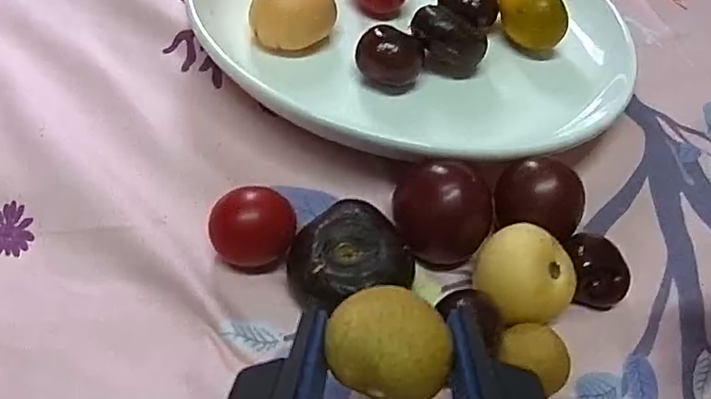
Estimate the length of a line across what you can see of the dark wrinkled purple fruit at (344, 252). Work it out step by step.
True span: about 4.2 cm
Endpoints: (288, 270), (399, 236)
Span in pixels = sqrt((399 - 288)^2 + (270 - 236)^2) = 116 px
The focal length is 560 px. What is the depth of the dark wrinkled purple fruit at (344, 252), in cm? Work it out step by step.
Distance from the camera = focal length * true span / span in pixels = 560 * 4.2 / 116 = 20.3 cm
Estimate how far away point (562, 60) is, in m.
0.318
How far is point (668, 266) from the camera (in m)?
0.239
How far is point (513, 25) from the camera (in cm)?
30.5
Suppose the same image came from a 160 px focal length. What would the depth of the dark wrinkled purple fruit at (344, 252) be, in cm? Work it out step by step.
Distance from the camera = focal length * true span / span in pixels = 160 * 4.2 / 116 = 5.8 cm
